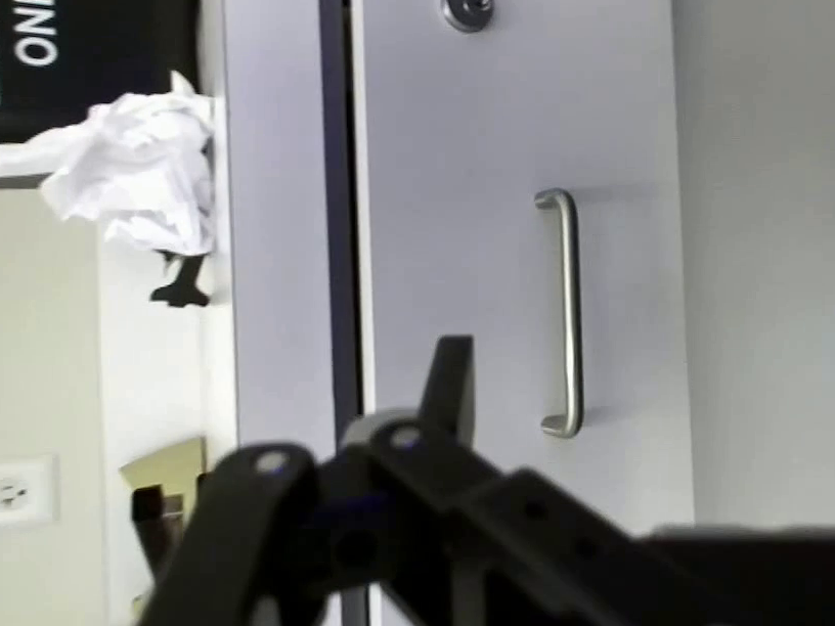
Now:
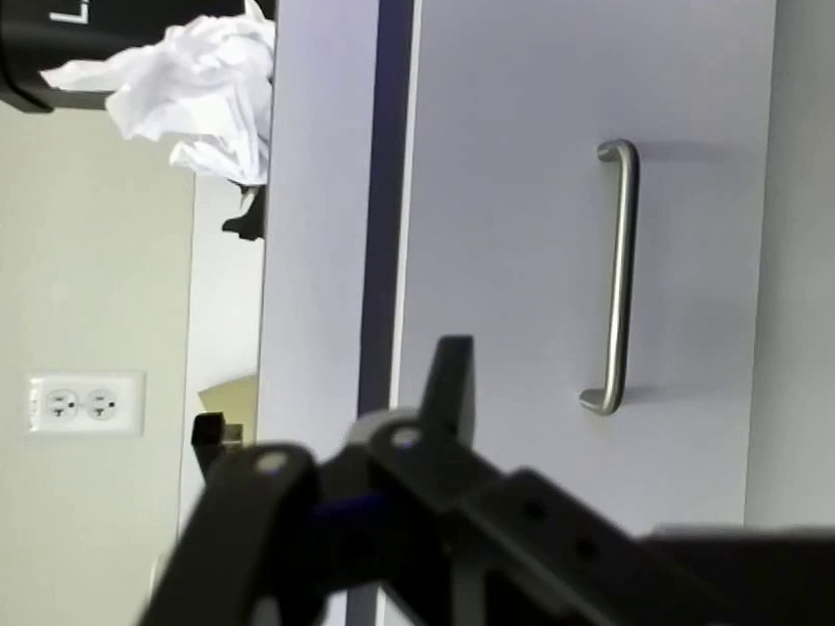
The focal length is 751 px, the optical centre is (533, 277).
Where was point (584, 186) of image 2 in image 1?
[527, 231]
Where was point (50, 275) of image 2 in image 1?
out of view
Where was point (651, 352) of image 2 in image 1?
[601, 376]
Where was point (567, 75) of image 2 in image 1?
[502, 132]
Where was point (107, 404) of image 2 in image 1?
[17, 493]
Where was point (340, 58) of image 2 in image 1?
[289, 132]
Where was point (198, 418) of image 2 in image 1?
[135, 493]
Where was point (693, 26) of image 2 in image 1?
[607, 80]
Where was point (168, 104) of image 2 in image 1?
[103, 183]
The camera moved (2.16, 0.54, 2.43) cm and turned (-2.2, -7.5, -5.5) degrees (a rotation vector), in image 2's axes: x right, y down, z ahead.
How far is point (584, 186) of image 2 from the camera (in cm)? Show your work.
Match in image 1: (527, 231)
Lens distortion: small
Corrected for the turn = (527, 231) rotated by (2.2, 7.5, 5.5) degrees = (632, 206)
Parallax in x = 632 − 584 = 48 px
Pixels from centre = 632 − 533 = 99 px
Depth = (focal length × move right − pixels from centre × move ahead) ÷ parallax = (751 × 2.16 − 99 × 2.43) ÷ 48 = (1622.16 − 240.57) ÷ 48 = 1381.59 ÷ 48 = 28.8 cm
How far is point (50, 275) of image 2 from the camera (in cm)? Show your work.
Match in image 1: out of view, so can't triangulate
Depth ≈ 82.0 cm
